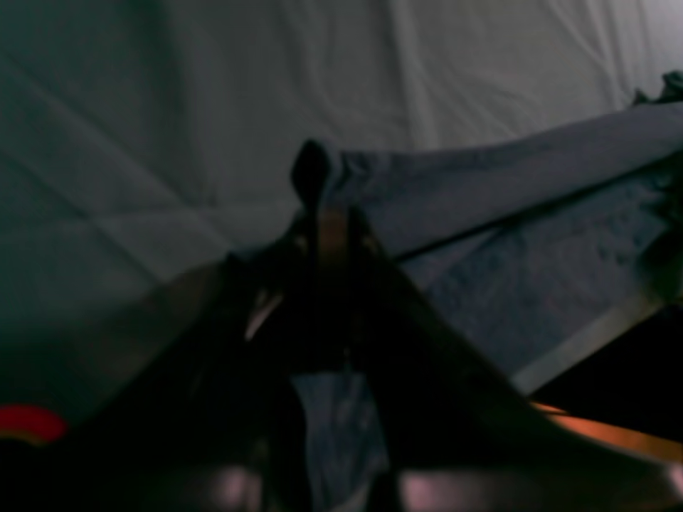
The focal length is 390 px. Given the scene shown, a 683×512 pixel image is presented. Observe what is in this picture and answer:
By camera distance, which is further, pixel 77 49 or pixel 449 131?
pixel 449 131

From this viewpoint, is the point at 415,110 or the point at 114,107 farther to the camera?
the point at 415,110

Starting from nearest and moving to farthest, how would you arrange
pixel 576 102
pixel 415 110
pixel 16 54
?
1. pixel 16 54
2. pixel 415 110
3. pixel 576 102

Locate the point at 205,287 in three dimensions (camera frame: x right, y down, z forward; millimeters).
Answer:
(-60, 14, 169)

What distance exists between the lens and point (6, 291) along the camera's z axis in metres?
0.13

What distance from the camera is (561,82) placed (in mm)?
311

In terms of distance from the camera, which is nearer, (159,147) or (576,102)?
(159,147)

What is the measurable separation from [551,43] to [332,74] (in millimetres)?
209

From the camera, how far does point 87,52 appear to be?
0.15 m

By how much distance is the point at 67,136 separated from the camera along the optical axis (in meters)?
0.14

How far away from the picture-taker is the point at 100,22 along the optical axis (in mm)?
149

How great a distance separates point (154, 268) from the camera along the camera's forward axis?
0.517 feet

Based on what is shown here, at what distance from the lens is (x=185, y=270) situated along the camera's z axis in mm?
165

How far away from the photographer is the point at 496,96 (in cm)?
27.0

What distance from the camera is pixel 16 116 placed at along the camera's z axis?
13.4 centimetres

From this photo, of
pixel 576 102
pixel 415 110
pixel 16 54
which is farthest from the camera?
pixel 576 102

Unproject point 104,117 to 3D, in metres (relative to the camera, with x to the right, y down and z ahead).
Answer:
(-0.093, -0.054, 0.148)

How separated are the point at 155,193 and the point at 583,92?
341mm

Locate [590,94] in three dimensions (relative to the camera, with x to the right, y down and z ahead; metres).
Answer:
(0.210, -0.136, 0.332)

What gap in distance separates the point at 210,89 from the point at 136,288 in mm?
92

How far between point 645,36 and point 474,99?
0.29 meters

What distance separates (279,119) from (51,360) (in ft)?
0.46
